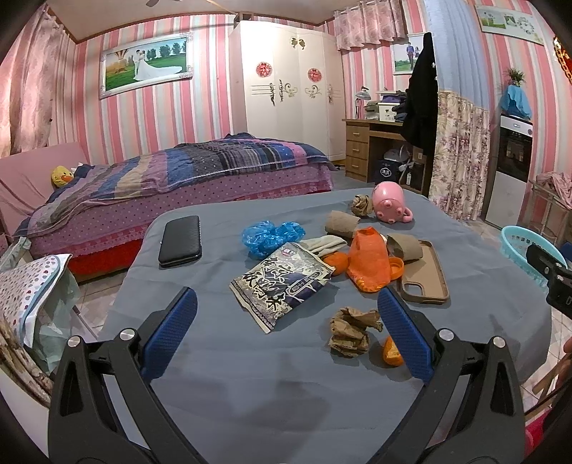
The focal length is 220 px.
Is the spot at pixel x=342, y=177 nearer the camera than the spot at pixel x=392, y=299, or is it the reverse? spot at pixel x=392, y=299
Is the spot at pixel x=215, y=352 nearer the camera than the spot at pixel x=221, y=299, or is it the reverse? spot at pixel x=215, y=352
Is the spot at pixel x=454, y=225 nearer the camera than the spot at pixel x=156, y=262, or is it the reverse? spot at pixel x=156, y=262
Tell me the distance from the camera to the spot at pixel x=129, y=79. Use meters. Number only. 1.835
